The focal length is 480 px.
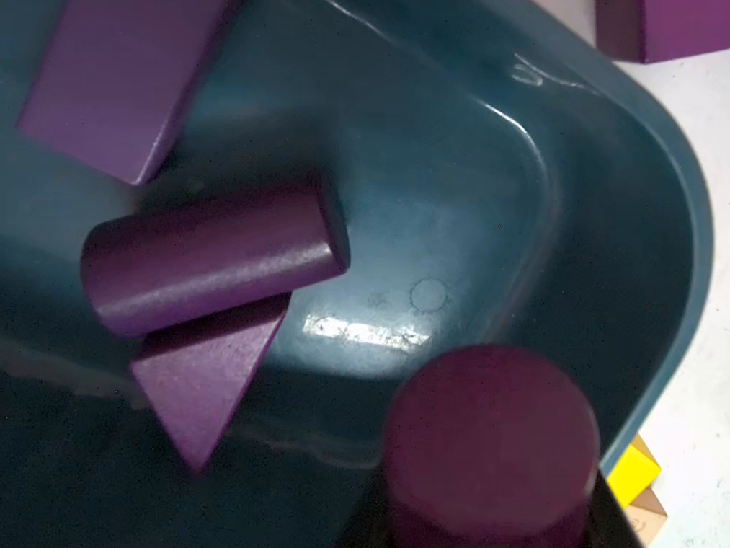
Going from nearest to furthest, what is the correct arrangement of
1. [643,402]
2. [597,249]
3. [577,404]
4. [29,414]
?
[577,404]
[643,402]
[597,249]
[29,414]

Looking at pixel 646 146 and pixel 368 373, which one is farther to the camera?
pixel 368 373

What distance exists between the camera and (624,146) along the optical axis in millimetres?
101

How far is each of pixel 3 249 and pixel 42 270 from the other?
0.41 inches

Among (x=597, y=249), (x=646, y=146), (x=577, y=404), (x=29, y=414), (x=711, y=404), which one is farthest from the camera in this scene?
(x=711, y=404)

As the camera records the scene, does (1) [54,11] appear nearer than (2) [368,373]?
Yes

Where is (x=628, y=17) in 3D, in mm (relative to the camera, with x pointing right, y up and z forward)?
(73, 67, 115)

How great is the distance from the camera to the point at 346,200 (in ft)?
0.518

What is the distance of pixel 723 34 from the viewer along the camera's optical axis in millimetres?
108

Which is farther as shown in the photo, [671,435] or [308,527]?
[671,435]

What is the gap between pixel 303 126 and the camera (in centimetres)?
14.8

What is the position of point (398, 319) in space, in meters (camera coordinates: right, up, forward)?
(0.014, -0.014, 0.176)

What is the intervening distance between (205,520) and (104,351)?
5.8 cm

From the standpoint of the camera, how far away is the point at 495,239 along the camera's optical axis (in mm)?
163

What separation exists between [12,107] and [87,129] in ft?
0.094

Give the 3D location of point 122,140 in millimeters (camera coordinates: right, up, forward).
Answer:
(-58, 32, 136)

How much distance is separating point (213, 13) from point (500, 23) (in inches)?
2.96

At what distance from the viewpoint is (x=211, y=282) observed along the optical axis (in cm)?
13.7

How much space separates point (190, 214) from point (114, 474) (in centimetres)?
7.6

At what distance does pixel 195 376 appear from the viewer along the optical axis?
0.486 feet

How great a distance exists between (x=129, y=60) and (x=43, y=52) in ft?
0.099

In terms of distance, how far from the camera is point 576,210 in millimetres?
148

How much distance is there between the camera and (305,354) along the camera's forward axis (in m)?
0.181
